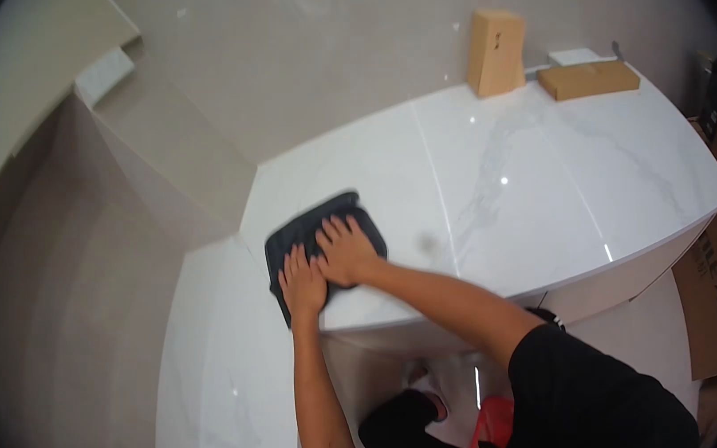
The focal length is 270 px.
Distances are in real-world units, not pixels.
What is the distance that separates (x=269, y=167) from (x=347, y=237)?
0.480 meters

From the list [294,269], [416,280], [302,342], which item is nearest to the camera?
[416,280]

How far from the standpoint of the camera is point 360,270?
440 millimetres

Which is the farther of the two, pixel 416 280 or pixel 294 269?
pixel 294 269

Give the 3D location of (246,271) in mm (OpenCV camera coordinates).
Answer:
(-279, 117, 634)

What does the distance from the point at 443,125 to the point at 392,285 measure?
42.5 centimetres

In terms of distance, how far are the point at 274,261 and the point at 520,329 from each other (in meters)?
0.518

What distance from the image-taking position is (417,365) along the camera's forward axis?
100.9 cm

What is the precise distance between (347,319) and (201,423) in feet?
1.534

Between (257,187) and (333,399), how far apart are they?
674mm

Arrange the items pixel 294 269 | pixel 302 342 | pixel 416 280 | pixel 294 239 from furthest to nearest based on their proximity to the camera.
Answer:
pixel 294 239 > pixel 294 269 > pixel 302 342 > pixel 416 280

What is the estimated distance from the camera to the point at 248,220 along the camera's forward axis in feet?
2.444

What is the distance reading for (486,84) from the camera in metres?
0.561

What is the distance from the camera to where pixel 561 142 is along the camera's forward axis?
1.421ft

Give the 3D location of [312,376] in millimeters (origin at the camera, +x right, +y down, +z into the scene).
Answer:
(-69, 233, 367)

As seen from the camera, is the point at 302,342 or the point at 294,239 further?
the point at 294,239

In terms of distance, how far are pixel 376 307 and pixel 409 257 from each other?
0.103 meters

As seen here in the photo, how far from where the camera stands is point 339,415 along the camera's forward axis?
333 mm

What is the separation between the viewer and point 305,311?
439 millimetres

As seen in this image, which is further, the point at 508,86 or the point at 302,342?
the point at 508,86

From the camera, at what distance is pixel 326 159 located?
74.2 cm

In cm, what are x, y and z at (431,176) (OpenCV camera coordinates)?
(15.0, -9.7, 54.4)

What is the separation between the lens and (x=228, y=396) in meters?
0.457
